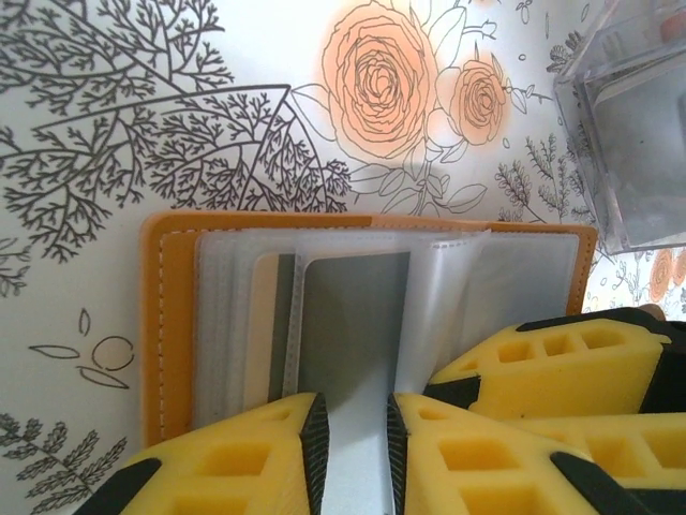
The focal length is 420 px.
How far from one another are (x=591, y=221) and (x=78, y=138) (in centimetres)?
20.7

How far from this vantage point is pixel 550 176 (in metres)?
0.169

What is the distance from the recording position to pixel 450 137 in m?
0.130

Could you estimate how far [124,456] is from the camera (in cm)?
8.7

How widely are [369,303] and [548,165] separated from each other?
0.369 feet

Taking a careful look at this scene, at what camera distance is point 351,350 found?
9.8 cm

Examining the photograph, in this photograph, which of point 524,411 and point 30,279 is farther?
point 524,411

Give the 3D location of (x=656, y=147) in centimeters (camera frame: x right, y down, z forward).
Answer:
(12.6, -4.5, 16.8)

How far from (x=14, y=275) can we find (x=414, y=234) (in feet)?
0.273

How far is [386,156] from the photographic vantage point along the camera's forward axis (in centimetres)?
11.6

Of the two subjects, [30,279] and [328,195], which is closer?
[30,279]

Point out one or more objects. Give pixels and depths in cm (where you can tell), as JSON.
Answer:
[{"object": "open card holder", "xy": [153, 322], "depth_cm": 7.8}, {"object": "clear sleeve", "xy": [354, 322]}]

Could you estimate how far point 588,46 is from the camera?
166mm

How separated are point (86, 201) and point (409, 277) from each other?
7.1cm

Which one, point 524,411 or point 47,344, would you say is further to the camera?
point 524,411

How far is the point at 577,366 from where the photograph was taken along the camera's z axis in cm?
10.9

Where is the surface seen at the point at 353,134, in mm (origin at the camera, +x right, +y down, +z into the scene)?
(2, -32, 108)

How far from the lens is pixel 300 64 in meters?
0.096
